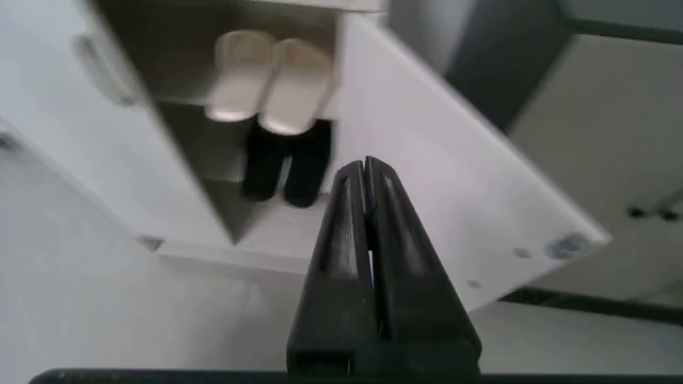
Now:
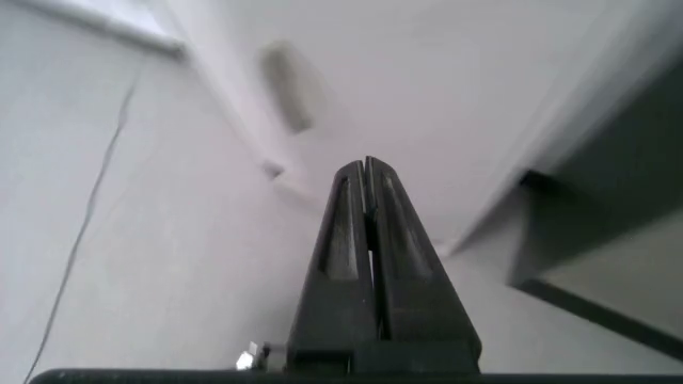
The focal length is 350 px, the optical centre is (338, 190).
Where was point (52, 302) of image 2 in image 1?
out of view
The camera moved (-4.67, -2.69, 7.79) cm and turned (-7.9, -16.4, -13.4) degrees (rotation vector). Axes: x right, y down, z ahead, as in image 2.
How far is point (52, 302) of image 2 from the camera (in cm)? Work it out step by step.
Same point in image 1: out of view, so can't triangulate
Depth by eye ≈ 111.0 cm
